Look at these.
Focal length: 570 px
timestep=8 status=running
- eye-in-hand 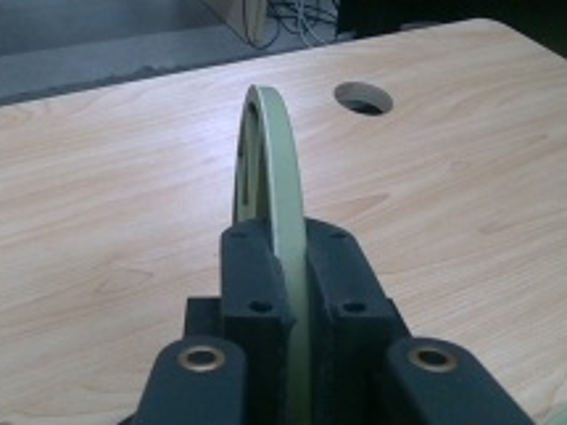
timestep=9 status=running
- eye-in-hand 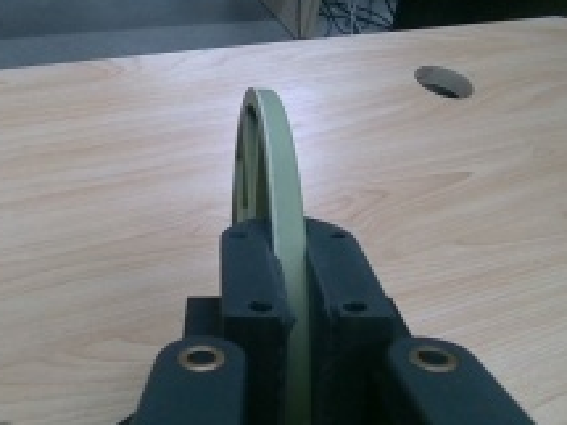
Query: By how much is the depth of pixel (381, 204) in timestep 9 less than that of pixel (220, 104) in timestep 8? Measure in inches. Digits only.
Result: 3.3
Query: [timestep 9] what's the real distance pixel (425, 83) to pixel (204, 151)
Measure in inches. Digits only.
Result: 8.4
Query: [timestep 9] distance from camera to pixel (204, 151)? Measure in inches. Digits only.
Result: 14.0
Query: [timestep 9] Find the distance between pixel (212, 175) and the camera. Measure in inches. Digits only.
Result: 13.4
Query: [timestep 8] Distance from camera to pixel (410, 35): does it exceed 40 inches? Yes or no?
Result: no
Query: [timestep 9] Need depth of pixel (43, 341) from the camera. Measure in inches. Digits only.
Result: 9.4
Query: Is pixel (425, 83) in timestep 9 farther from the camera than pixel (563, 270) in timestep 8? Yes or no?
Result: yes
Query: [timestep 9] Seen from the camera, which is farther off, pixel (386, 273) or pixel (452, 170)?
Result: pixel (452, 170)
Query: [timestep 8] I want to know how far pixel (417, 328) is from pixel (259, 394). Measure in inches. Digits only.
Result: 9.7
